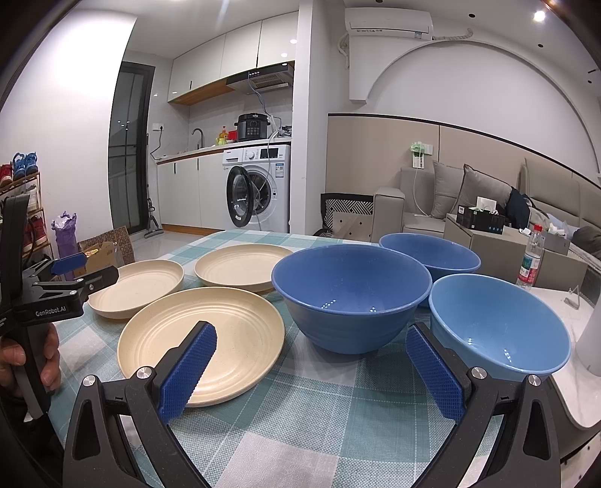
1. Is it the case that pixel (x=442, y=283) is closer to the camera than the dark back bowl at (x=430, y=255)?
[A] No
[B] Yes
B
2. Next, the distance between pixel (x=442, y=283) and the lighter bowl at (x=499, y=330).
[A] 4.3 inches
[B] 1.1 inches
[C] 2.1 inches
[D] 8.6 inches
A
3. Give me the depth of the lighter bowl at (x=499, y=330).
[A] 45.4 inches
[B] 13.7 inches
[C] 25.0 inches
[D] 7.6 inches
D
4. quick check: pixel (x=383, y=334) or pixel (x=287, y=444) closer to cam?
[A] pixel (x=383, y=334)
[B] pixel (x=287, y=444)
B
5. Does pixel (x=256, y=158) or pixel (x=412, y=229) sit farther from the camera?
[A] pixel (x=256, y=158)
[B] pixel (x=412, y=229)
A
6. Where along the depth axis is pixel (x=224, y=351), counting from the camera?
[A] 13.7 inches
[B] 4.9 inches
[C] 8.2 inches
C
